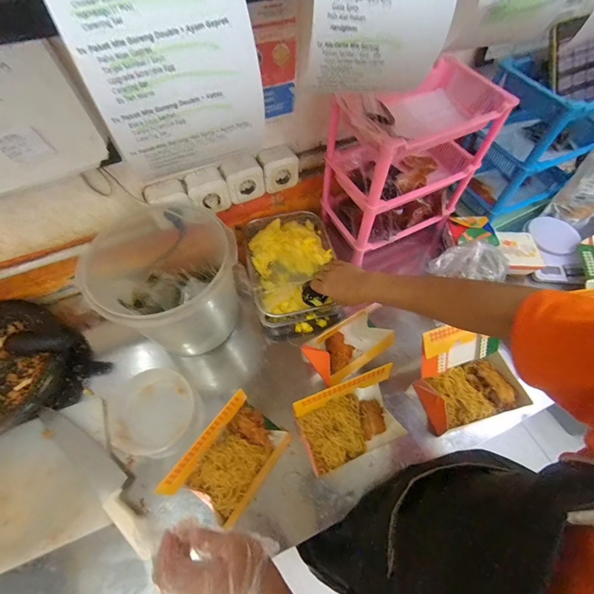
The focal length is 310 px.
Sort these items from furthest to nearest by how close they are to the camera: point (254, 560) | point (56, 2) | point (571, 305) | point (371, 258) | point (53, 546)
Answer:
point (371, 258)
point (53, 546)
point (254, 560)
point (571, 305)
point (56, 2)

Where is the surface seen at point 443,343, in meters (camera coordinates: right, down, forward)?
(0.263, 0.083, 0.565)

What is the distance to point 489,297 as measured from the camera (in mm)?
410

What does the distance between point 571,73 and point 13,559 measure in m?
1.323

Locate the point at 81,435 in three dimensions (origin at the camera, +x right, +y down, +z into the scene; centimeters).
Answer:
(-41.4, 26.6, 60.2)

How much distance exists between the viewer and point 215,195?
26.11 inches

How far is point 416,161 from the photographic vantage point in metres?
0.749

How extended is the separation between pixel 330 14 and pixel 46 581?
0.807 m

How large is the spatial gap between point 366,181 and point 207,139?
1.999 feet

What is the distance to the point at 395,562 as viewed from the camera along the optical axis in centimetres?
35.8

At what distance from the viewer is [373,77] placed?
0.193 metres

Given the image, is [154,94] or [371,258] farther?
[371,258]

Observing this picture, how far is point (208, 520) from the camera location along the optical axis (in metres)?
0.573

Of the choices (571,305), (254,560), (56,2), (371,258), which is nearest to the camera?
(56,2)

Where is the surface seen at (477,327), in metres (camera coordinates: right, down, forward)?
(0.250, 0.042, 0.434)

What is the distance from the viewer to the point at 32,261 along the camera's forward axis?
639 millimetres

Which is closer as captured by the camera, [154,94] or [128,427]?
[154,94]

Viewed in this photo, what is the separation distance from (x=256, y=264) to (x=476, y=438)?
1.939ft

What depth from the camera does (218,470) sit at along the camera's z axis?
535 mm

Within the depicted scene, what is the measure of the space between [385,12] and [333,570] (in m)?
0.702

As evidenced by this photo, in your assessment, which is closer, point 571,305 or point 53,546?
point 571,305

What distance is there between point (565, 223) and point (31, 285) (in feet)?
4.394

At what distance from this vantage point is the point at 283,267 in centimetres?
80.9
